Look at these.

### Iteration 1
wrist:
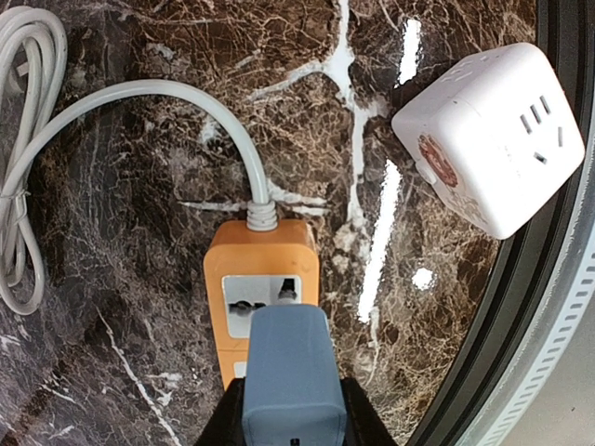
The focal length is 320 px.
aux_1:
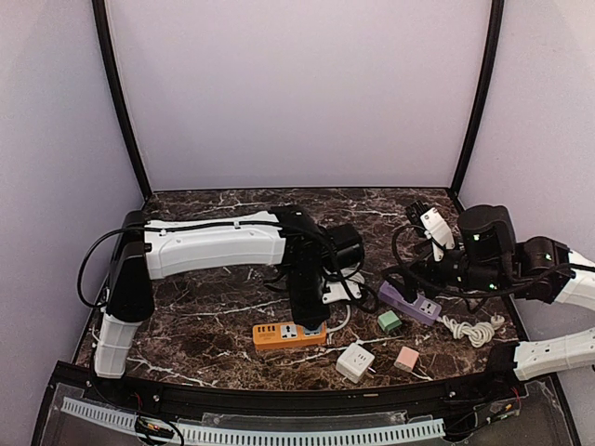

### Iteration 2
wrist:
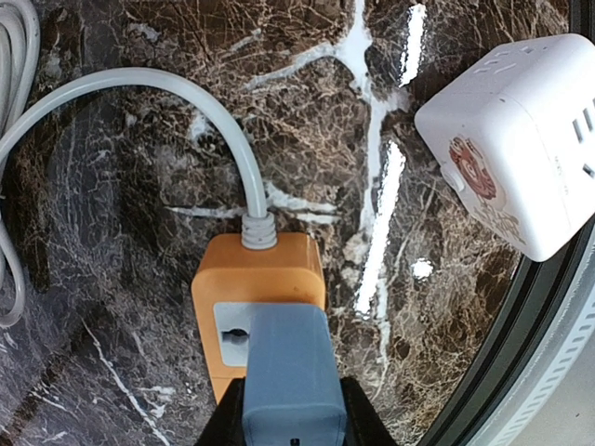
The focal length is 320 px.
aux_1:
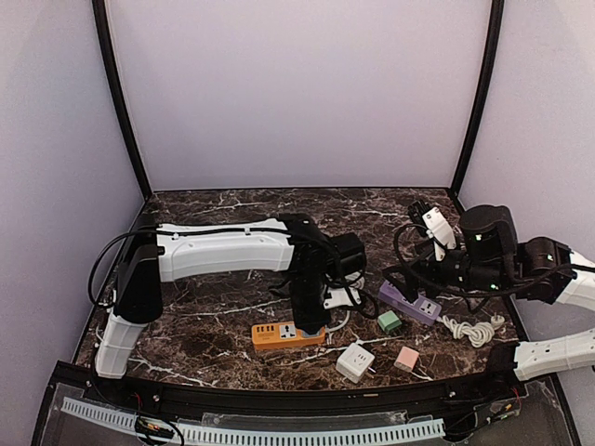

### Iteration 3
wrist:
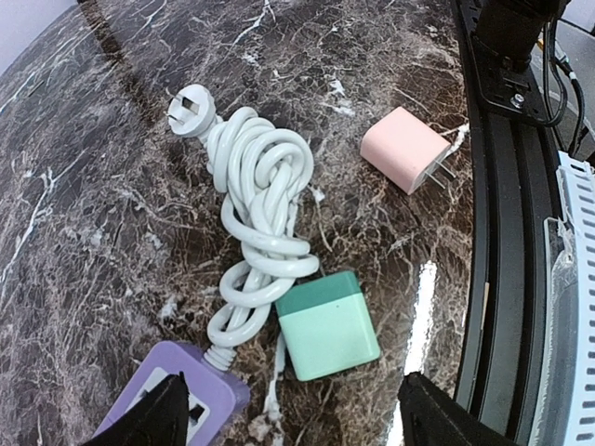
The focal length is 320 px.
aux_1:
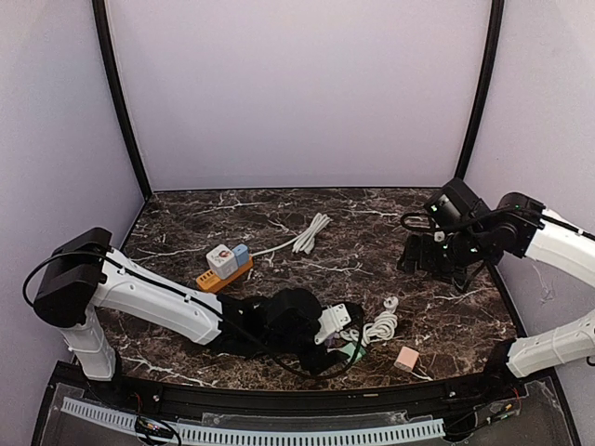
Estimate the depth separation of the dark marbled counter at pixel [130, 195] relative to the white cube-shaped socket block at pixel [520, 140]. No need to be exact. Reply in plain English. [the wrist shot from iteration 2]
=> The depth gap between the white cube-shaped socket block at pixel [520, 140] and the farther dark marbled counter at pixel [130, 195] is 6 centimeters.
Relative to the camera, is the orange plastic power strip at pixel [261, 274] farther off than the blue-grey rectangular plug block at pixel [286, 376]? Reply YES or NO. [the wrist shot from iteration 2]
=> YES.
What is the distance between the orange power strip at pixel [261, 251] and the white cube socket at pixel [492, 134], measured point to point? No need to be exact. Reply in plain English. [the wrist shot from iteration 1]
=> From the orange power strip at pixel [261, 251] to the white cube socket at pixel [492, 134] it is 10 centimeters.
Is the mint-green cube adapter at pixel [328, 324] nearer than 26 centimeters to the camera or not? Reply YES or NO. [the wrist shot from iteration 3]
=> YES.
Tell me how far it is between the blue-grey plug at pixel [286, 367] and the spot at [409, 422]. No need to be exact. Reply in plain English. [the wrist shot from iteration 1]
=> Going straight from the blue-grey plug at pixel [286, 367] to the spot at [409, 422] covers 20 centimeters.
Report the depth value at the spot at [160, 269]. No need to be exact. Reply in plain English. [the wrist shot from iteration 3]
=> The z-distance from the camera to the spot at [160, 269] is 18 centimeters.
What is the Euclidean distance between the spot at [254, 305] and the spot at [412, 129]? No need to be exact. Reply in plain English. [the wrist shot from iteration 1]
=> The straight-line distance between the spot at [254, 305] and the spot at [412, 129] is 10 centimeters.
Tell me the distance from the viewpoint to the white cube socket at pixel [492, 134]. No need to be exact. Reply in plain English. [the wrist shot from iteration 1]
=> Seen from the camera, the white cube socket at pixel [492, 134] lies at a depth of 9 centimeters.
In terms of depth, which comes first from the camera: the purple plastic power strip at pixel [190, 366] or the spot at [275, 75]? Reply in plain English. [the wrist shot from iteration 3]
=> When the purple plastic power strip at pixel [190, 366] and the spot at [275, 75] are compared by distance to the camera, the closer is the purple plastic power strip at pixel [190, 366].
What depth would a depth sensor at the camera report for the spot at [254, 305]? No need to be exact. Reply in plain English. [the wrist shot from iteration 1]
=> The estimated depth of the spot at [254, 305] from the camera is 14 centimeters.
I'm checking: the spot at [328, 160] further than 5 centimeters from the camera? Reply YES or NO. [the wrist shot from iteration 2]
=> YES.
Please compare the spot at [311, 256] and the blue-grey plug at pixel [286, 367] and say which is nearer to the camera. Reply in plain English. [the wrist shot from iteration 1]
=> Measured from the camera, the closer of the spot at [311, 256] and the blue-grey plug at pixel [286, 367] is the blue-grey plug at pixel [286, 367].
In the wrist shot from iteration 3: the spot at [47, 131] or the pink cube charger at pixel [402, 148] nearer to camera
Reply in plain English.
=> Between the pink cube charger at pixel [402, 148] and the spot at [47, 131], the nearer to the camera turns out to be the pink cube charger at pixel [402, 148].
